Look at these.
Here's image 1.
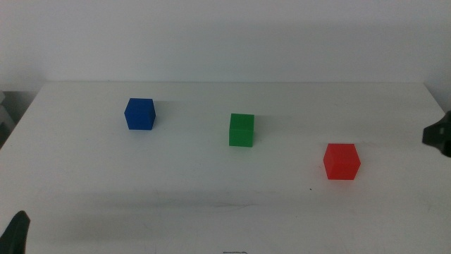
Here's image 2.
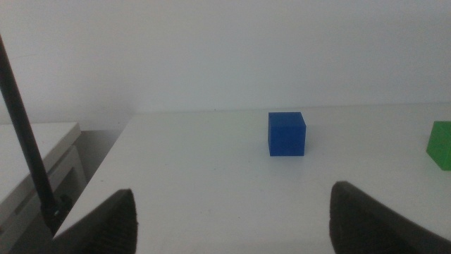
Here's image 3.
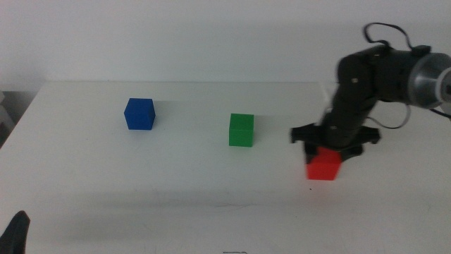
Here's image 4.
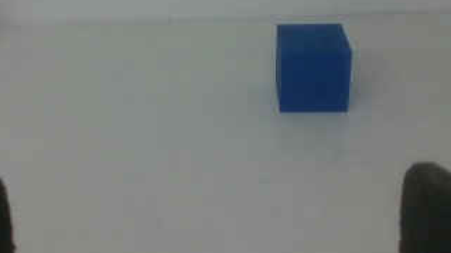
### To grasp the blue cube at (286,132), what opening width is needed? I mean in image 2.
roughly 5.3 cm

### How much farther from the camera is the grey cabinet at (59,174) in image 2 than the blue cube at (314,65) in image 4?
11.7 cm

